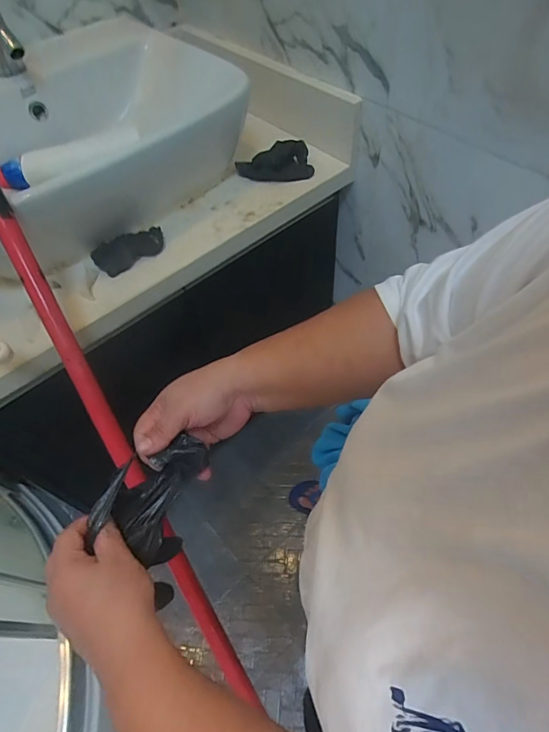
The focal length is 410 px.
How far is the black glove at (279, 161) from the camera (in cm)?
76.7
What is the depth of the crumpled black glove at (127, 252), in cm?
66.6
